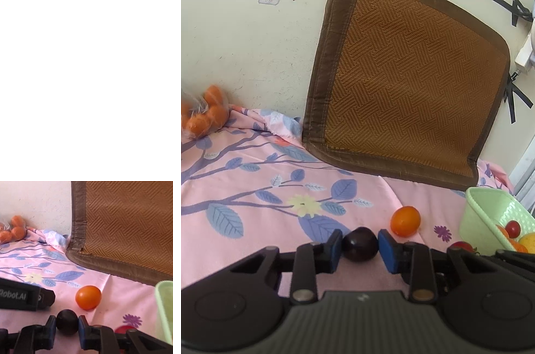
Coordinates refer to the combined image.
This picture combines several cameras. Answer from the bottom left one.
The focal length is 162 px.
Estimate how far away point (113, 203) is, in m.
0.302
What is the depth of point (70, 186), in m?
0.334
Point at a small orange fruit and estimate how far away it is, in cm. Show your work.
Position in the image: (88, 297)
Endpoints: (75, 298), (101, 298)
Span in pixels = 101 - 75 = 26 px
Real span ≈ 3.2 cm
Depth = focal length × real span / span in pixels = 162 × 3.2 / 26 = 19.9 cm
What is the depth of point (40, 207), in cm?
39.2
